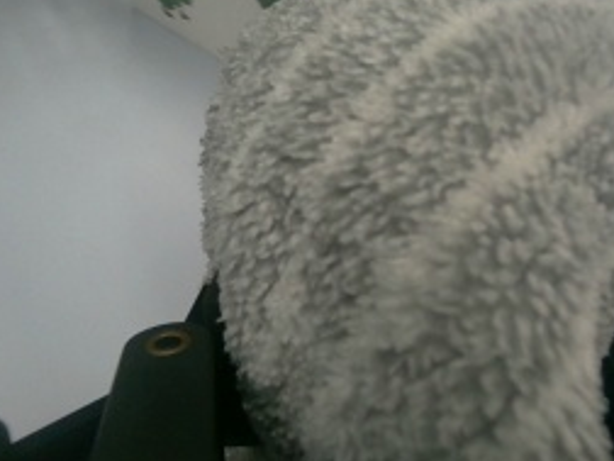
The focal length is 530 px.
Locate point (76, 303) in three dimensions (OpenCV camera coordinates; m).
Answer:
(-0.086, 0.027, 0.204)

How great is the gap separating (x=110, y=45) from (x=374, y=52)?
0.770 ft

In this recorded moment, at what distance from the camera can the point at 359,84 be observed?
0.067 metres

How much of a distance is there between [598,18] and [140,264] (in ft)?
0.583

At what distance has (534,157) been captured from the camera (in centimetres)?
6.2

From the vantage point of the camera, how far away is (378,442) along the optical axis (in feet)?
0.198

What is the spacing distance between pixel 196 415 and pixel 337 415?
0.055 feet

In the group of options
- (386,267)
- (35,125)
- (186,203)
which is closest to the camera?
(386,267)

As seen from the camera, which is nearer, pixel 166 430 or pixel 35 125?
pixel 166 430

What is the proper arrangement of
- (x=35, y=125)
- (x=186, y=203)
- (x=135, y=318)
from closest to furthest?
(x=135, y=318)
(x=186, y=203)
(x=35, y=125)

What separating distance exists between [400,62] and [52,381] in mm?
176

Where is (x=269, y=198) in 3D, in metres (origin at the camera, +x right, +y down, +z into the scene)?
(-0.005, -0.004, 0.072)

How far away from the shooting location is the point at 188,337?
0.081 m

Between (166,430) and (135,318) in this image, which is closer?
(166,430)

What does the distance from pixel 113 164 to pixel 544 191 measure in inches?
8.07

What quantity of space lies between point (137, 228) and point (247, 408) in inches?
6.04

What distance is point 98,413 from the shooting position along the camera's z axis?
7.5 cm

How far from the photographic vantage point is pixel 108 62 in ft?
0.858

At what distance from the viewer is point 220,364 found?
0.078 meters

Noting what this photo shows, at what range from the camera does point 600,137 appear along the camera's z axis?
0.219 feet

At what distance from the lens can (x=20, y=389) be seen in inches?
7.51

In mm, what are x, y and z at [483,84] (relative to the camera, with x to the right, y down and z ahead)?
(22, -18, 64)

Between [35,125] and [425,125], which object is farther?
[35,125]
